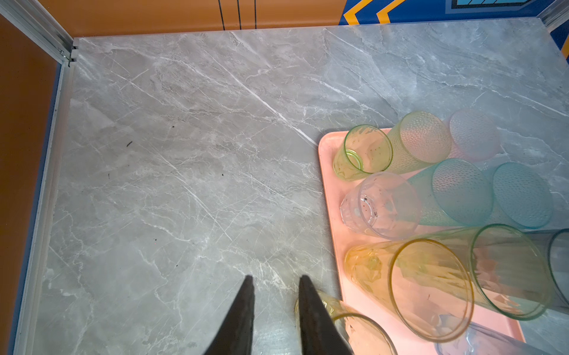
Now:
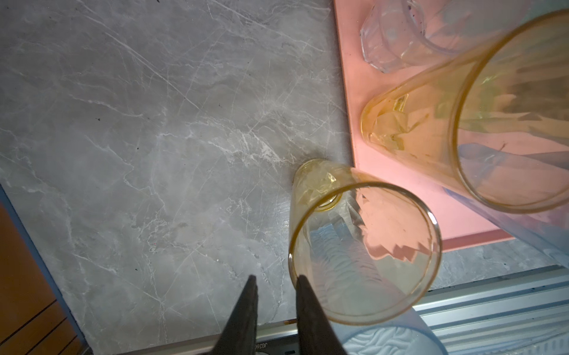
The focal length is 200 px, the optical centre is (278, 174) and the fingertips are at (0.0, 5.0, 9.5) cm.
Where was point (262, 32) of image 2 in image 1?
[281, 199]
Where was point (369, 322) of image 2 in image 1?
out of view
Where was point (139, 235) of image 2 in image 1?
[146, 353]
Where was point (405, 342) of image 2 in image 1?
out of view
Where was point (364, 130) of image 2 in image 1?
[347, 271]
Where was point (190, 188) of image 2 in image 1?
[208, 306]
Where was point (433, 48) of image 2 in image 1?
[376, 233]
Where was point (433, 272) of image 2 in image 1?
out of view
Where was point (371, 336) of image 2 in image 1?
out of view
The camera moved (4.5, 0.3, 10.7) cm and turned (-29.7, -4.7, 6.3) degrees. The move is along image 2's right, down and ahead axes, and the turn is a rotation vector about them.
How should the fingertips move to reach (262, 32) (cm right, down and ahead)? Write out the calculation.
In image 1: (281, 199)
Lens distortion: small, but non-square pixels can throw off triangulation
Depth ~ 20.9 cm
Right of the camera ~ -1.7 cm
Down from the camera ~ -14.0 cm
Offset = (right, down, depth) - fingertips = (-1.7, -14.0, 20.9) - (0.0, 5.0, 9.5) = (-1.7, -19.0, 11.4) cm
Between the fingers? no
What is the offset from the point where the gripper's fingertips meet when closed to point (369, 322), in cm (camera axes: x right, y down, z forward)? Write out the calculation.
In image 1: out of view, so can't triangulate
Depth ~ 11.7 cm
Right of the camera ~ 5.4 cm
Down from the camera ~ 8.2 cm
Offset = (right, down, depth) - fingertips = (5.4, 8.2, 11.7) - (0.0, 5.0, 9.5) = (5.4, 3.2, 2.2) cm
Between the fingers? no
